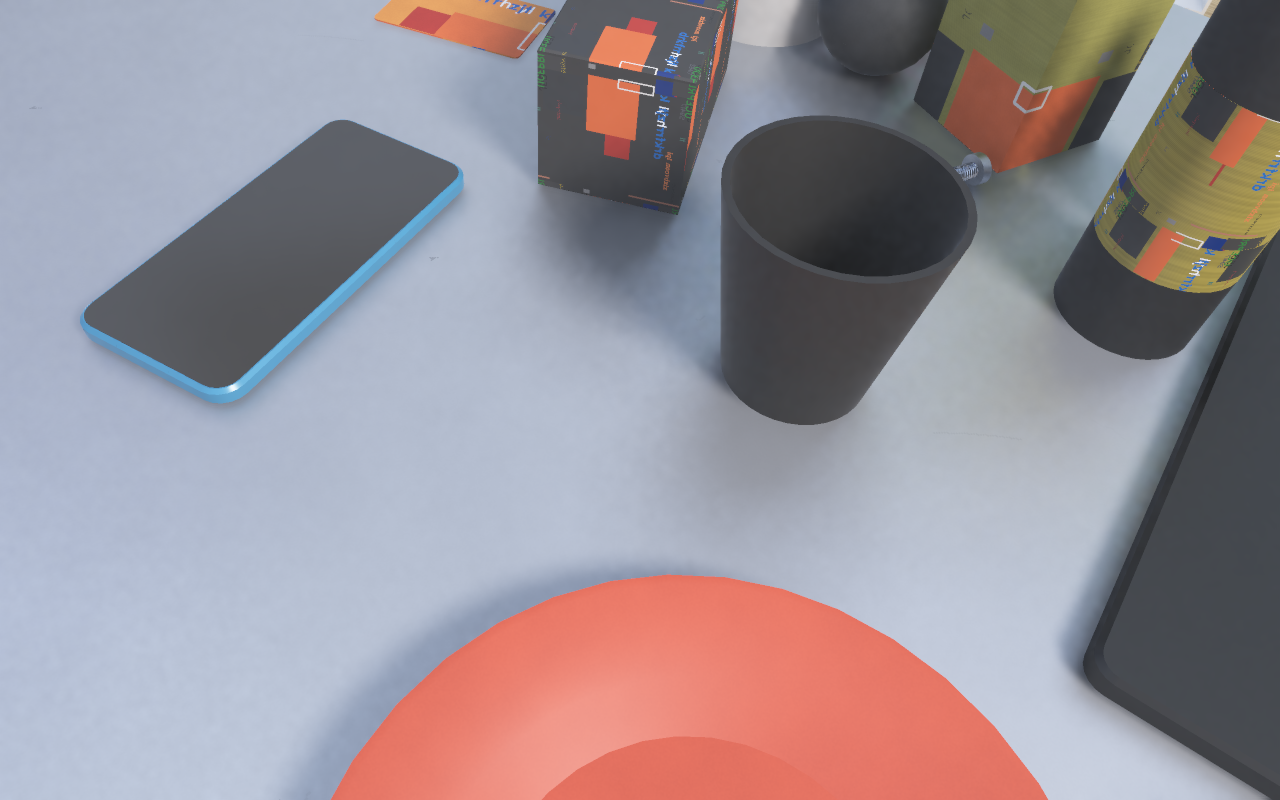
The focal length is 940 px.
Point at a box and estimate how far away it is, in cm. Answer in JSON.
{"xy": [630, 96], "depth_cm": 39.0}
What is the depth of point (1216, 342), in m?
0.408
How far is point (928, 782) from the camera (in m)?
0.269
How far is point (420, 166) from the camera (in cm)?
42.6
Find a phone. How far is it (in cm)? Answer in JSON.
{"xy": [272, 260], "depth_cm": 38.2}
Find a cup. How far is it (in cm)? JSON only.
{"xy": [837, 222], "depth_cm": 36.2}
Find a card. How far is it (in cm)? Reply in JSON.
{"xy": [472, 22], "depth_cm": 51.7}
